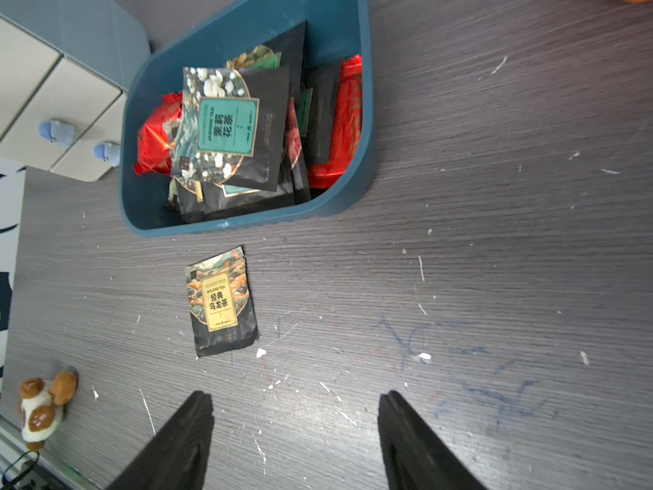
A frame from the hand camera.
The segment joining the tea bags at (x=224, y=123) and the spot at pixel (x=177, y=62) has a length of 11.7 cm.
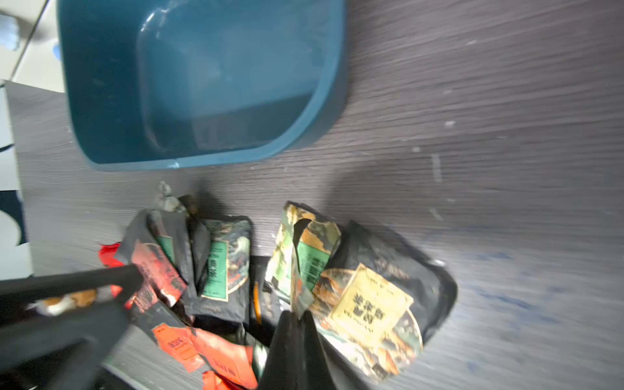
The segment joining the green-labelled sachet at (x=310, y=263) and the beige-labelled sachet at (x=370, y=303) has a length of 4.8 cm.
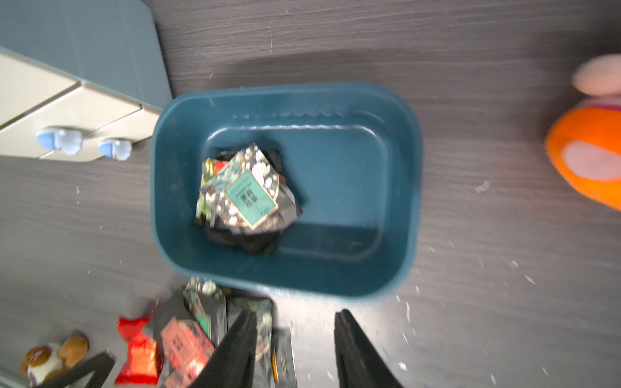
The segment joining the spot at pixel (x=127, y=176) and the storage box at (x=289, y=88) has a length of 28.0 cm.
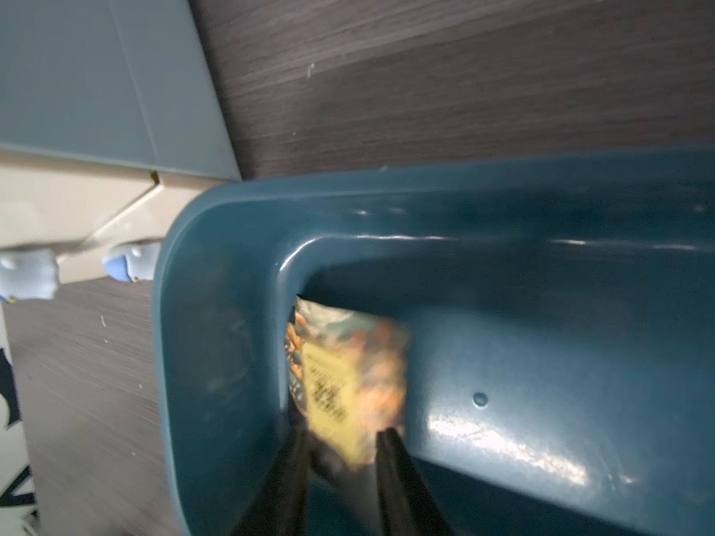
The segment joining the tea bag at (x=351, y=370) and the spot at pixel (x=267, y=366) has a length of 7.2 cm.
